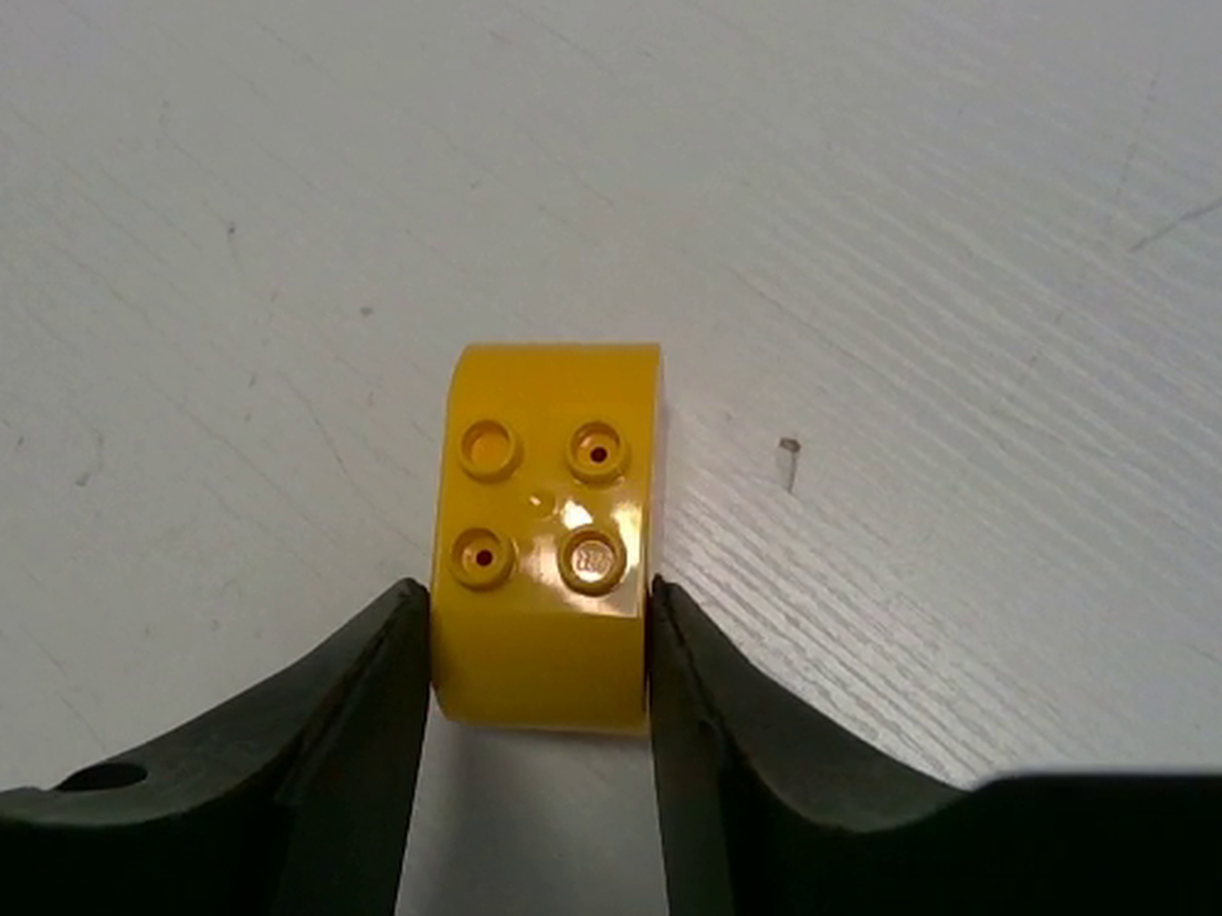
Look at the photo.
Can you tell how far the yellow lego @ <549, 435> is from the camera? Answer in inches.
That's 5.7 in.
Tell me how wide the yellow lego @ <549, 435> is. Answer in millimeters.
Probably around 31 mm.
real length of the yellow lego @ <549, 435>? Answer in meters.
I'd guess 0.058 m.
